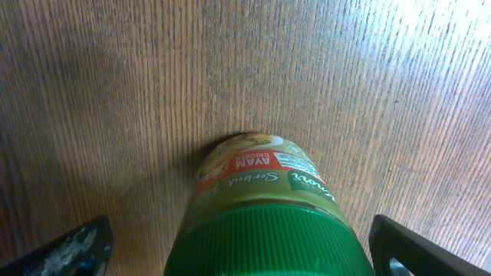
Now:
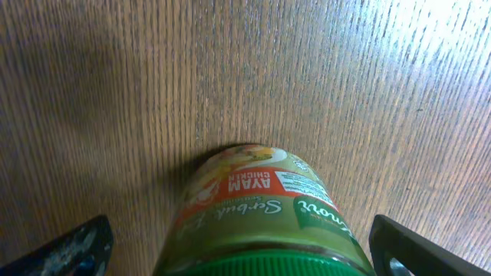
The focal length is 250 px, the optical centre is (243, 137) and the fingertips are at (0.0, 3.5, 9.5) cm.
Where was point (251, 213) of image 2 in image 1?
[254, 181]
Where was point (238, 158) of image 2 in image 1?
[243, 143]
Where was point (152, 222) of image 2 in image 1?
[168, 203]
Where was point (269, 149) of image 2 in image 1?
[268, 136]
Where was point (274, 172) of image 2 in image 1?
[272, 153]
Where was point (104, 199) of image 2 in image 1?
[127, 183]
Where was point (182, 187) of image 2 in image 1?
[194, 170]
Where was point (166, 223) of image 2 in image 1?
[180, 203]
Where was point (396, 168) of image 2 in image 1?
[378, 152]
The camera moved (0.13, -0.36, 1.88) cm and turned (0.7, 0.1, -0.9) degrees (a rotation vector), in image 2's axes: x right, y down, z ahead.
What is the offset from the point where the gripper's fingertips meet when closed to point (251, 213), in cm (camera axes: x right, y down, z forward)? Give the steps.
In image 1: (254, 181)
Lens distortion: small
Corrected for the turn = (254, 181) rotated by (-0.7, -0.1, 0.9) degrees = (253, 184)
Disparity in y = 184 − 213 = -29 px
Pixels from centre = 184 − 137 = 47 px
Depth = (focal length × move down − pixels from centre × move ahead) / disparity = (250 × (-0.36) − 47 × 1.88) / (-29) = (-90 − 88.36) / (-29) = -178.36 / (-29) = 6.2 cm
Right of the camera = (x − centre x) × depth / focal length = (251 − 243) × 6.2 / 250 = 0.2 cm
Down from the camera = (y − centre y) × depth / focal length = (213 − 137) × 6.2 / 250 = 1.9 cm
From the fingertips = (right, down, depth) − fingertips = (0.2, 1.9, 6.2) − (0.0, 3.5, 9.5) = (0.2, -1.6, -3.3) cm
Between the fingers? no
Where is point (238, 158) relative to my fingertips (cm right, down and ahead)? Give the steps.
In image 1: (243, 143)
Lens distortion: small
Corrected for the turn = (243, 143) rotated by (-0.7, -0.1, 0.9) degrees = (242, 146)
Disparity in y = 146 − 158 = -12 px
Pixels from centre = 146 − 137 = 9 px
Depth = (focal length × move down − pixels from centre × move ahead) / disparity = (250 × (-0.36) − 9 × 1.88) / (-12) = (-90 − 16.92) / (-12) = -106.92 / (-12) = 8.9 cm
Right of the camera = (x − centre x) × depth / focal length = (238 − 243) × 8.9 / 250 = -0.2 cm
Down from the camera = (y − centre y) × depth / focal length = (158 − 137) × 8.9 / 250 = 0.7 cm
From the fingertips = (right, down, depth) − fingertips = (-0.2, 0.7, 8.9) − (0.0, 3.5, 9.5) = (-0.2, -2.8, -0.6) cm
Between the fingers? no
